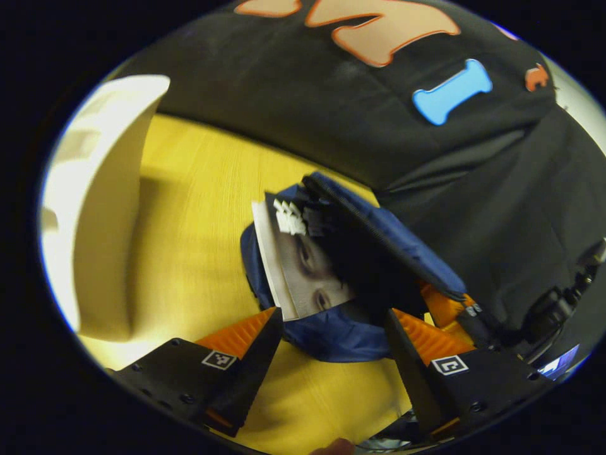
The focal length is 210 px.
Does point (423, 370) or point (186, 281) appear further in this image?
point (186, 281)

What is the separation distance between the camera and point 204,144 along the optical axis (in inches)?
14.03

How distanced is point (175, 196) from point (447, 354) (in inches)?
13.73

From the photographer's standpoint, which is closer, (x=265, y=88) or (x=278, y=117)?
(x=265, y=88)

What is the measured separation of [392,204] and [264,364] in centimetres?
73.5

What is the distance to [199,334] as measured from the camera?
0.575ft

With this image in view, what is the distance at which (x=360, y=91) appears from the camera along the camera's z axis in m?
0.322

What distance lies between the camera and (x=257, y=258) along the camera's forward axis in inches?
9.63

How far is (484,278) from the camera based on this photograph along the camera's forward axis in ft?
1.467

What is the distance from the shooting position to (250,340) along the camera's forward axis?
9.4 cm

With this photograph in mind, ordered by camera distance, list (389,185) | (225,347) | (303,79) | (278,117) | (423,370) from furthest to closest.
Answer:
(389,185) > (278,117) > (303,79) > (225,347) > (423,370)

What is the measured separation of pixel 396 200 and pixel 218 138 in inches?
24.90

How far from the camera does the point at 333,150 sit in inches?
19.54

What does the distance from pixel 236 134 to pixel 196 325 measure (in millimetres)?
456

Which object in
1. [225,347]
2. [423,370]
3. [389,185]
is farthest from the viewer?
[389,185]

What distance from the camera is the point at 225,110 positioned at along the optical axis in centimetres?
34.2

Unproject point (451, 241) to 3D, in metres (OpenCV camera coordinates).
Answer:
(0.443, 0.048, 0.491)

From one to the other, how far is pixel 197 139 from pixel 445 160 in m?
0.723

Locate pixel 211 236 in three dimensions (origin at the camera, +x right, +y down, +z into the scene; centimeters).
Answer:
(-12.8, 1.3, 26.2)

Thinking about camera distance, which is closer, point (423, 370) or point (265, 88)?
point (423, 370)

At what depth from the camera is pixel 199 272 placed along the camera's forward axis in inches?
8.82

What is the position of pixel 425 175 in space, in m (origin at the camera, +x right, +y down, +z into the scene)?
(0.413, -0.211, 0.585)

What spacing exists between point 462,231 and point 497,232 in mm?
121
